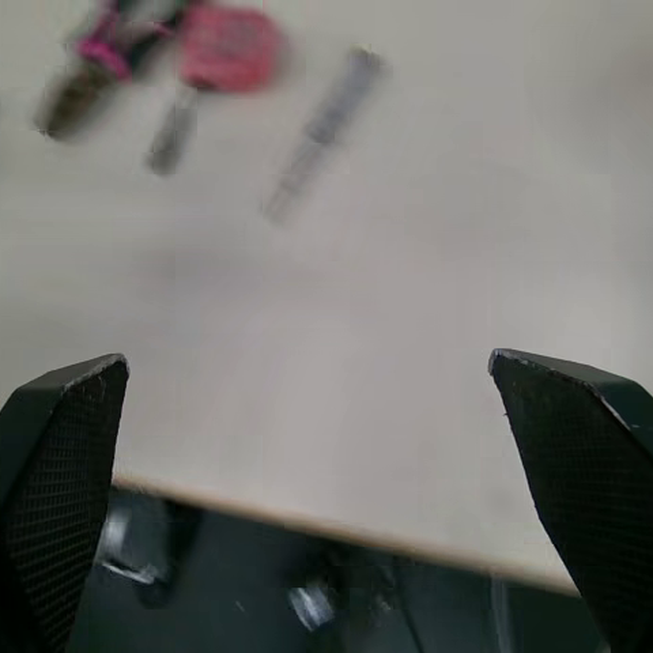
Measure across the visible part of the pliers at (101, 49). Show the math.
True span ≈ 3.8 cm
Edges: (87, 34), (129, 77)
Apparent span = √((129 − 87)² + (77 − 34)²) = 60 px
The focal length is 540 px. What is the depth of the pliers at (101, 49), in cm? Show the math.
Distance from the camera = focal length × true span ÷ apparent span = 540 × 3.8 ÷ 60 = 34.2 cm
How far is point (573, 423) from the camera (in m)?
0.077
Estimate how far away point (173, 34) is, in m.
0.341
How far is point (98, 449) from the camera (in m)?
0.087
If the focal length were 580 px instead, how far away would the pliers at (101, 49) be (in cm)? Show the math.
Distance from the camera = focal length × true span ÷ apparent span = 580 × 3.8 ÷ 60 = 36.7 cm
